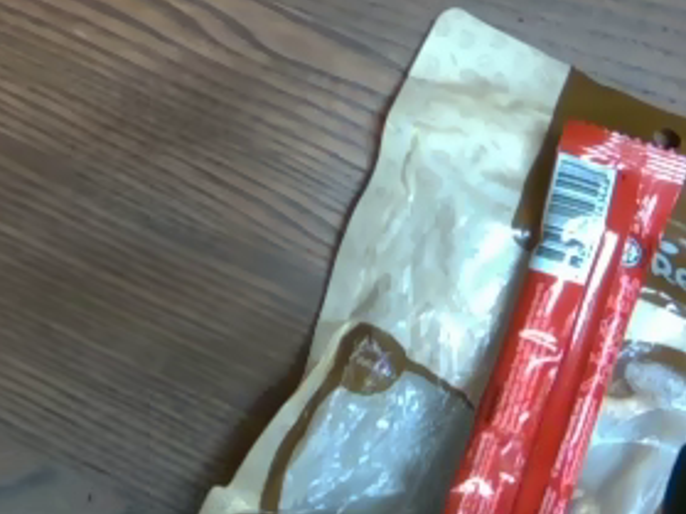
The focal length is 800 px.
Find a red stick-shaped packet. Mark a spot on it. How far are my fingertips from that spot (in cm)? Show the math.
Where the fingertips would meet: pixel (223, 489), depth ≈ 9.5 cm
Red stick-shaped packet: pixel (618, 178), depth ≈ 21.2 cm
Ahead = object depth - fingertip depth = 21.2 - 9.5 = 11.7 cm
Right of the fingertips ≈ 10.4 cm
Down from the fingertips ≈ -4.1 cm
Total distance = √(ahead² + right² + down²) = √(11.7² + 10.4² + (-4.1)²) = 16.2 cm
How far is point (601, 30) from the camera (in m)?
0.249
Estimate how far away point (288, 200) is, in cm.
25.3
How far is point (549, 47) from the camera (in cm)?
24.9
